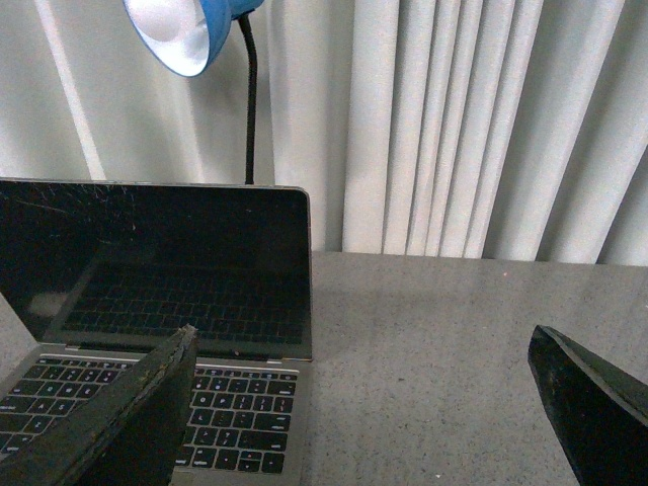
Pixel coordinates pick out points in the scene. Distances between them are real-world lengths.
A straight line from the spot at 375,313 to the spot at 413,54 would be 31.2 cm long.
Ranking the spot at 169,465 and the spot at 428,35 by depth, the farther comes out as the spot at 428,35.
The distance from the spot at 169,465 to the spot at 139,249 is 27.9 cm.
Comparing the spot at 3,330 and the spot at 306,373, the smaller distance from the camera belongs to the spot at 306,373.
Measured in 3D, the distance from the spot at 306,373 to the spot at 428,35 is 39.2 cm.
